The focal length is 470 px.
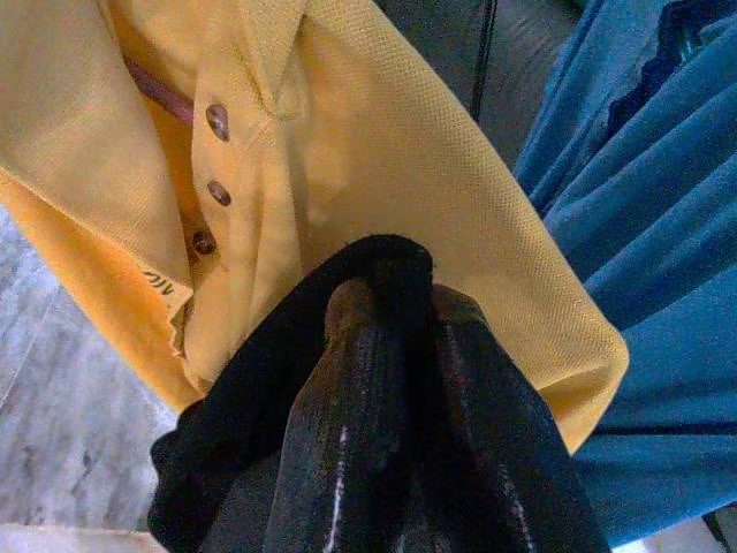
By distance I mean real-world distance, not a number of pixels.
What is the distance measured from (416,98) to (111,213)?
0.09 metres

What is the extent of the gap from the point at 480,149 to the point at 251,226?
0.06 meters

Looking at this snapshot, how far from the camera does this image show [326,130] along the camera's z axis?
0.10 meters

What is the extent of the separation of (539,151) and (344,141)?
0.27 metres

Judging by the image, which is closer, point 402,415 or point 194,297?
point 402,415

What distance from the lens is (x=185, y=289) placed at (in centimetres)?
15.7

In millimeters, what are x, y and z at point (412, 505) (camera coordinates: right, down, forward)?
(6, 33, 66)

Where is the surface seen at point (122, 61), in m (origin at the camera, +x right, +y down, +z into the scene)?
(-0.065, -0.055, 0.122)

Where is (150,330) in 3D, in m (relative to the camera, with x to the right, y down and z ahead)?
(-0.088, 0.022, 0.185)

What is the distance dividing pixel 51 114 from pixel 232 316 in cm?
7.2

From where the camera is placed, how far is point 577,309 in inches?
3.99

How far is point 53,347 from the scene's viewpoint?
0.77m

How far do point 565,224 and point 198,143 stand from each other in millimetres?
225

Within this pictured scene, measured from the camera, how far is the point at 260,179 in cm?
10.6

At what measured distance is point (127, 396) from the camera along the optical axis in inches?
29.52

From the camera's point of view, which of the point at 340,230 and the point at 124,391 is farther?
the point at 124,391

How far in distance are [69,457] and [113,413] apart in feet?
0.27

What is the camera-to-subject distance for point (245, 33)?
0.09 meters

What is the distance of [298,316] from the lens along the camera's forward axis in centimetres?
10.5

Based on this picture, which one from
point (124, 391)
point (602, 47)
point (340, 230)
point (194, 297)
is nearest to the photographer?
point (340, 230)

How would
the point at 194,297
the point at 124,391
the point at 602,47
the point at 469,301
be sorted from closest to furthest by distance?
the point at 469,301 → the point at 194,297 → the point at 602,47 → the point at 124,391

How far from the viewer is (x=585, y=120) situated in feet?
0.98
